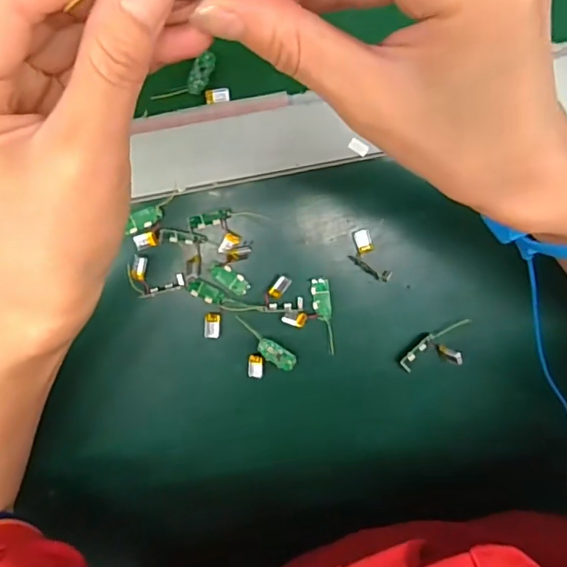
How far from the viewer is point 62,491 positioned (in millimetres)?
357

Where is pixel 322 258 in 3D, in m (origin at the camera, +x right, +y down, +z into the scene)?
(0.026, -0.016, 0.355)

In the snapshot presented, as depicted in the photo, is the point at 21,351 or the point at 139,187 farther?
the point at 139,187

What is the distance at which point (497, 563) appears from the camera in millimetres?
225

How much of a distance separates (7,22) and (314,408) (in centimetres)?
28.9

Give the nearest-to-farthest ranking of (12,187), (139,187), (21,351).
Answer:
(12,187), (21,351), (139,187)

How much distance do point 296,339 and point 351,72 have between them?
0.227 meters

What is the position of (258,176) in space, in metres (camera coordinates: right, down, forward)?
(-0.017, -0.070, 0.350)

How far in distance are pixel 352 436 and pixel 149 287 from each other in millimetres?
167

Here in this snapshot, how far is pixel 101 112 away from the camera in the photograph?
0.497ft

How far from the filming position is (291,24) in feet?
0.503

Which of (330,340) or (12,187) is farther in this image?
(330,340)

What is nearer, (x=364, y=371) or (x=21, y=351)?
(x=21, y=351)

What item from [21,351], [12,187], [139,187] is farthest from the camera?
[139,187]

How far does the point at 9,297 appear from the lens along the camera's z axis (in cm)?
17.8

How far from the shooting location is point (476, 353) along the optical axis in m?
0.371

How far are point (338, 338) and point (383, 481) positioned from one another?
0.099 metres

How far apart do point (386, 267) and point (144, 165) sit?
16.9 cm

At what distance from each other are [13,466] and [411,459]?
242 mm

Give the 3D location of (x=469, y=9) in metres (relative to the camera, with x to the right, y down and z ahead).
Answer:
(0.045, -0.067, 0.132)

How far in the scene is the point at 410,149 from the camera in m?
0.168

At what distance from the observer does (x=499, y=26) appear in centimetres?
13.4

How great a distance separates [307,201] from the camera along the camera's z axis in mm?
351
